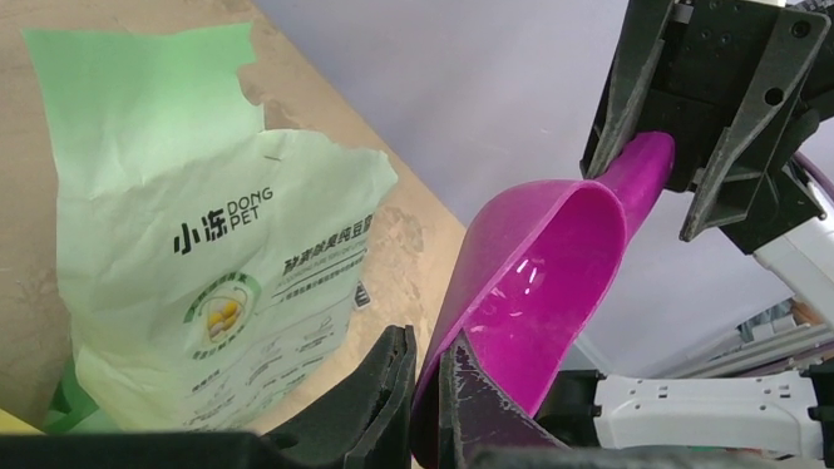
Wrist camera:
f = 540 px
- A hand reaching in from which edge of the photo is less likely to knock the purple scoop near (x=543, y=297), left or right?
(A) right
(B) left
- B
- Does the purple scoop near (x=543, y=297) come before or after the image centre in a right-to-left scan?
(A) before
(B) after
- A
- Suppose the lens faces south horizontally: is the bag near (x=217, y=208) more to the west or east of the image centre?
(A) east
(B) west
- A
